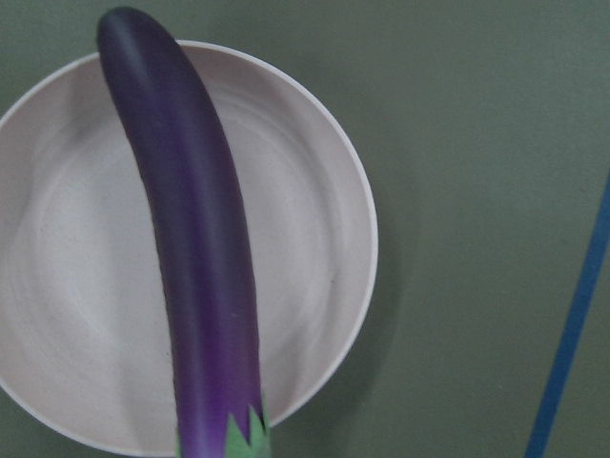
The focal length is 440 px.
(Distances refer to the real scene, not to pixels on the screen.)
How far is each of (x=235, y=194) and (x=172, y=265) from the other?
3.8 cm

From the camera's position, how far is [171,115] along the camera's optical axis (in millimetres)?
171

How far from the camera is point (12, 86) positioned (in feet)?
0.783

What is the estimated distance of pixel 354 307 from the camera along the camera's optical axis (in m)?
0.217

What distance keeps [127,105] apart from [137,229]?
8.2cm

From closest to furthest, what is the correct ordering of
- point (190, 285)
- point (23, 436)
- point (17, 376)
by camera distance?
point (190, 285) → point (17, 376) → point (23, 436)

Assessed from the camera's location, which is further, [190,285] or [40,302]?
[40,302]

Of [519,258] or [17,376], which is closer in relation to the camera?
[17,376]

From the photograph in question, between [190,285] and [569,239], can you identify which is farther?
[569,239]

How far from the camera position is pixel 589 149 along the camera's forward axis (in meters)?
0.246

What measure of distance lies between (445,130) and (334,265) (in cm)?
9.7

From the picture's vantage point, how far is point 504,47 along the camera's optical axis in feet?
0.806

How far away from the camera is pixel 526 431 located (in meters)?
0.241

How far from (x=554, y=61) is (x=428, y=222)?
0.115m

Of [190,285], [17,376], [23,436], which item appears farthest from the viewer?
[23,436]

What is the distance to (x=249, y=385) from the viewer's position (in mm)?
171

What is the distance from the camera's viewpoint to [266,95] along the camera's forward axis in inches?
8.81

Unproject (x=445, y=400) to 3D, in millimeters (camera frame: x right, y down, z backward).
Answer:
(77, 92, -241)

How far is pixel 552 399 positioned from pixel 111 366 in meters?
0.238

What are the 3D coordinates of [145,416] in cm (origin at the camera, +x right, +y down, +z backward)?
(-7.9, 9.2, -21.9)

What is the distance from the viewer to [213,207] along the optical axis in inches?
6.77

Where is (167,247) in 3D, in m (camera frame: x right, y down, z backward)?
(-0.053, 0.006, -0.172)

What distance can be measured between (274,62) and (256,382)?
166 mm
